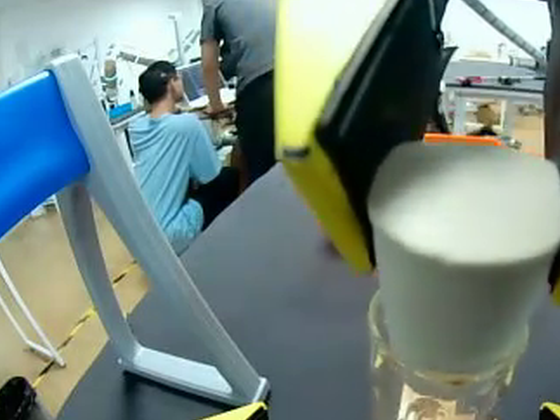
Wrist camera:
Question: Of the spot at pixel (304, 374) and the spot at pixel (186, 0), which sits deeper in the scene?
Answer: The spot at pixel (186, 0)

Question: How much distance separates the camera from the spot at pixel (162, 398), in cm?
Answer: 29.1 cm

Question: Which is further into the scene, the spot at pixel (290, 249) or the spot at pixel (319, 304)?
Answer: The spot at pixel (290, 249)

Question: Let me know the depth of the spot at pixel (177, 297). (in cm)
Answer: 22.2 cm

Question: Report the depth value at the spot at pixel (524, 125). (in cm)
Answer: 318.1 cm

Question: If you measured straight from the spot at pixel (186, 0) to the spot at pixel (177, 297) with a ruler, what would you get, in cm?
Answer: 667.4 cm

